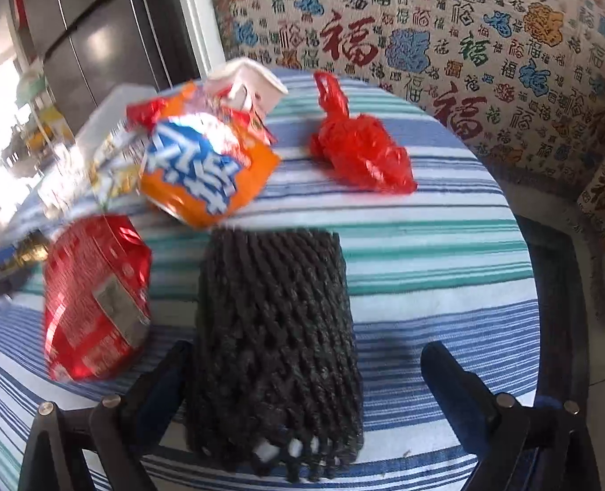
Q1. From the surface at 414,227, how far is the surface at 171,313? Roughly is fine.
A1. about 15 cm

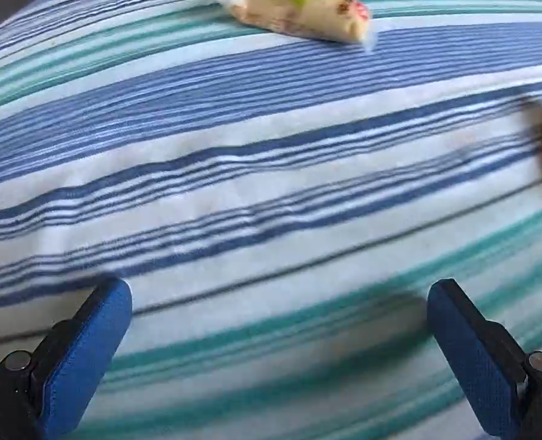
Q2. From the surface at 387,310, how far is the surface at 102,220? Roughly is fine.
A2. about 10 cm

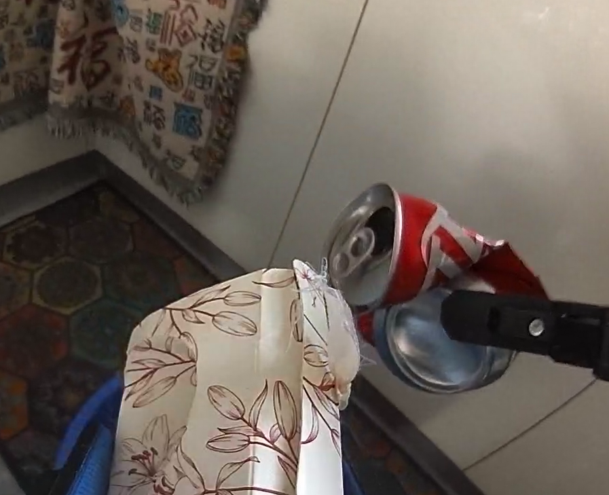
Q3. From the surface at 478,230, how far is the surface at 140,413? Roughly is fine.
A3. about 40 cm

